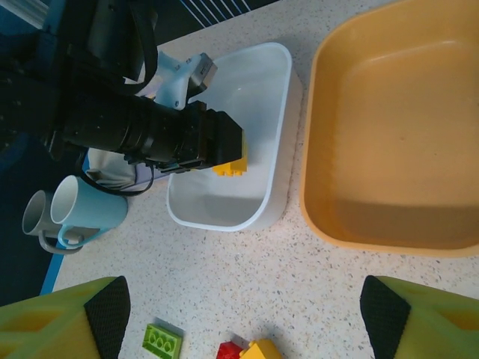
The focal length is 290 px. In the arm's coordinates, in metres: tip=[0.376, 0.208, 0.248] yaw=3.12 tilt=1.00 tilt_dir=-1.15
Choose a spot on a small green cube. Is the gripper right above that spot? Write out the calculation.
Small green cube: pixel (160, 342)
Going straight down, the gripper lands at: (383, 300)
Gap right in the image ≈ -0.293 m
Gap up in the image ≈ -0.047 m
Image right, in the arm's axes = (cos(yaw), sin(yaw)) = (cos(3.12), sin(3.12)) = (-1.000, 0.022)
Image up, in the arm's axes = (-sin(yaw), cos(yaw)) = (-0.022, -1.000)
Move = gap right × image right + gap up × image up = -0.293 × (-1.000, 0.022) + (-0.047) × (-0.022, -1.000) = (0.294, 0.041) m
Target = tip + move = (0.376, 0.208) + (0.294, 0.041) = (0.670, 0.249) m
Length of the move = √(0.294² + 0.041²) = 0.297 m
Lined up (within 0.02 m)? 0.297 ≥ 0.02, so no
